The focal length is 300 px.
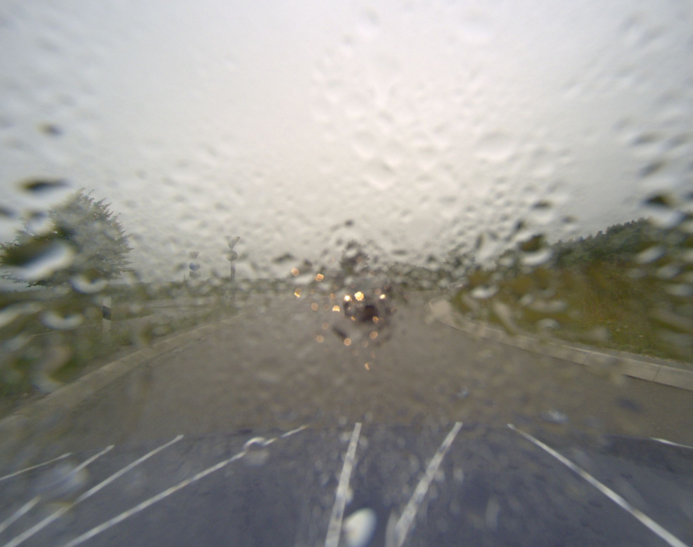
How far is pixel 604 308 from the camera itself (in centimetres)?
716

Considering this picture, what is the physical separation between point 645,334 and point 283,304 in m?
16.9

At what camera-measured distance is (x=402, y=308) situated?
548 inches

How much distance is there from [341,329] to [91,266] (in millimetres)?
14009

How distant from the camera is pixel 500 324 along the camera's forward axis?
757cm

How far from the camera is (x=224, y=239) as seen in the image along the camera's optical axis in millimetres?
16217

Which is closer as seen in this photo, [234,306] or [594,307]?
[594,307]

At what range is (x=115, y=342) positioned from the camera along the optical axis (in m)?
6.56

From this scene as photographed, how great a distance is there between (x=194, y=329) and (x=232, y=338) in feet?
4.97

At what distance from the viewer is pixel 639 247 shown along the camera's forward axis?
7092 cm

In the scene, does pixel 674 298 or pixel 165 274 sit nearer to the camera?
pixel 674 298

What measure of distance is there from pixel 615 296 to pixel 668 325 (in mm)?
1705

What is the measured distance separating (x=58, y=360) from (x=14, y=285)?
13.8 meters

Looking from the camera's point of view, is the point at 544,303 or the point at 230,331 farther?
the point at 230,331

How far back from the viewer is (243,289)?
1441 inches

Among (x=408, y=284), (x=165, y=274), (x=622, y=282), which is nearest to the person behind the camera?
(x=622, y=282)

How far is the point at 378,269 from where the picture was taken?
37557 mm

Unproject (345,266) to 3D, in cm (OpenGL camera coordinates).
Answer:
(6, 83, -3386)

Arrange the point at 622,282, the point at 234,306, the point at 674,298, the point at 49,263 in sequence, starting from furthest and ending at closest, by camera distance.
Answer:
the point at 49,263, the point at 234,306, the point at 622,282, the point at 674,298

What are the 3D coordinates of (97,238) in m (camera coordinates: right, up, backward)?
(-12.13, 1.70, -15.16)

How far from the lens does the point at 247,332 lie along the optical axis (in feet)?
29.8

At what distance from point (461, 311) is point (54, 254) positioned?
17091 millimetres

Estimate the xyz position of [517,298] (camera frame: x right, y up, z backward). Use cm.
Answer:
(607, -90, -1021)
